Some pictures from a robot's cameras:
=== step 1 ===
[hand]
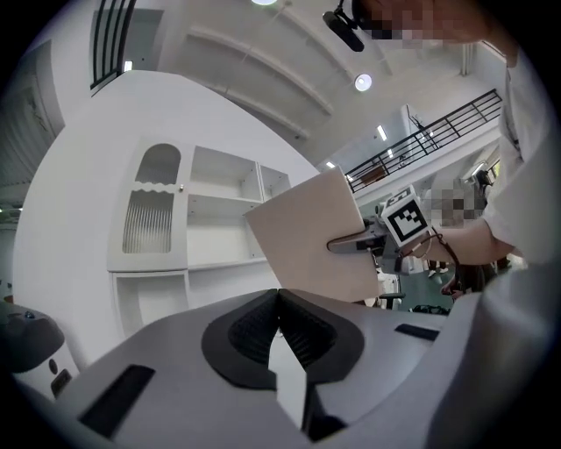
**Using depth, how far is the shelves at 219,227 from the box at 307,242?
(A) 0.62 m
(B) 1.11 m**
A

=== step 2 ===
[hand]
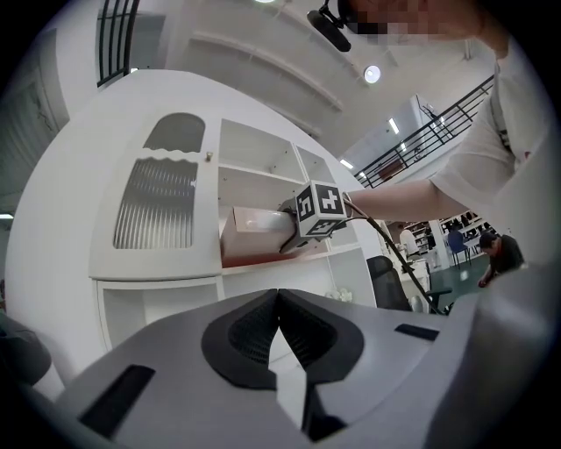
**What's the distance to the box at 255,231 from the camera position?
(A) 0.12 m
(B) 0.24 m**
B

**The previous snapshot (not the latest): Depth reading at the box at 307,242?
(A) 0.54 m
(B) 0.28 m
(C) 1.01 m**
B

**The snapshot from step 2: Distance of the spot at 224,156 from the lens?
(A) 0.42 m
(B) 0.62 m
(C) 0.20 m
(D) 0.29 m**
B

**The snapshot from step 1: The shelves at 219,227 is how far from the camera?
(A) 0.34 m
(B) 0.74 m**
B

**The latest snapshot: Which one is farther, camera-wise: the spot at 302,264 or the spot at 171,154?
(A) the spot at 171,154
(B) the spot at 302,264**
B

